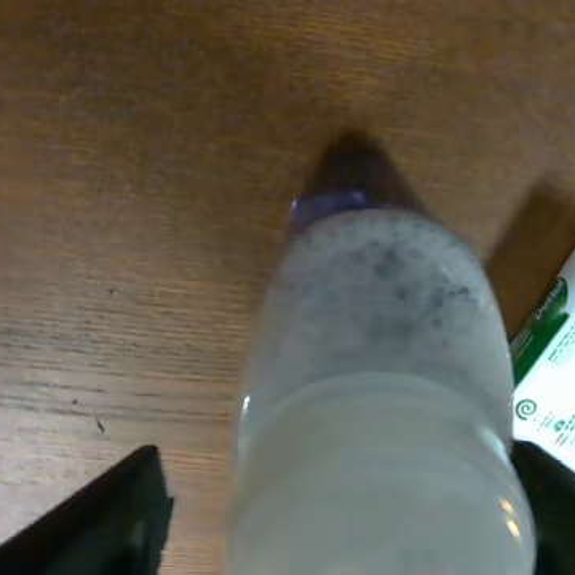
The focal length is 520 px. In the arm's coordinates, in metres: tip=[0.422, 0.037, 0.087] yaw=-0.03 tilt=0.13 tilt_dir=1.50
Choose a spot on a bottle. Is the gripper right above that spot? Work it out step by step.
Bottle: pixel (379, 398)
Going straight down, the gripper lands at: (339, 296)
Offset right in the image ≈ 0.006 m
Offset up in the image ≈ 0.022 m (measured parallel to the ground, though from here the point appears below the landing spot)
Image right, in the arm's axes = (cos(yaw), sin(yaw)) = (cos(-0.03), sin(-0.03)) = (1.000, -0.030)
Image up, in the arm's axes = (-sin(yaw), cos(yaw)) = (0.030, 1.000)
Move = offset right × image right + offset up × image up = 0.006 × (1.000, -0.030) + 0.022 × (0.030, 1.000) = (0.007, 0.022) m
New position = tip + move = (0.422, 0.037) + (0.007, 0.022) = (0.429, 0.059) m
Distance to move = √(0.007² + 0.022²) = 0.023 m
Lined up (within 0.02 m)? 0.023 ≥ 0.02, so no
